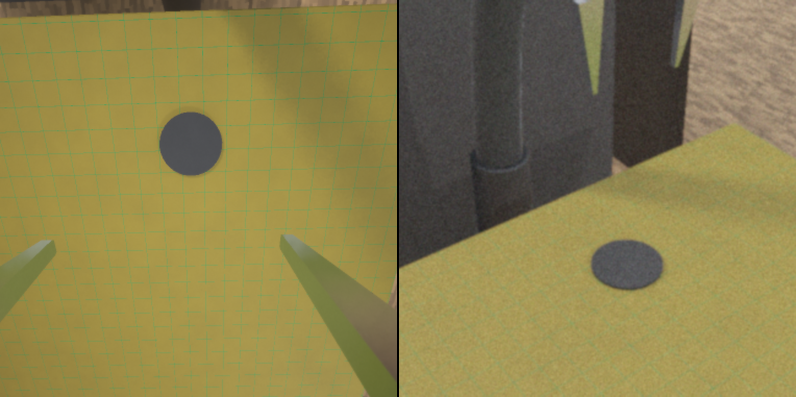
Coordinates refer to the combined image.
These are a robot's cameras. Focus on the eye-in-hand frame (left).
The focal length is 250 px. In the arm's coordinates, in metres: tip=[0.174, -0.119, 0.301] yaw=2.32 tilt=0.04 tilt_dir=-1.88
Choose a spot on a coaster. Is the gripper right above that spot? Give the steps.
Coaster: at (191, 144)
Spot straight below the gripper: (185, 154)
Offset right in the image: about 0.010 m
Offset up in the image: about 0.014 m
Image right, in the arm's axes = (cos(yaw), sin(yaw)) = (cos(2.32), sin(2.32)) = (-0.681, 0.732)
Image up, in the arm's axes = (-sin(yaw), cos(yaw)) = (-0.732, -0.681)
Move = offset right * image right + offset up * image up = 0.010 * (-0.681, 0.732) + 0.014 * (-0.732, -0.681) = (-0.017, -0.002) m
Target = tip + move = (0.174, -0.119) + (-0.017, -0.002) = (0.157, -0.121) m
Distance to move = sqrt((-0.017)^2 + (-0.002)^2) = 0.017 m
Lined up (within 0.02 m)? 0.017 < 0.02, so yes
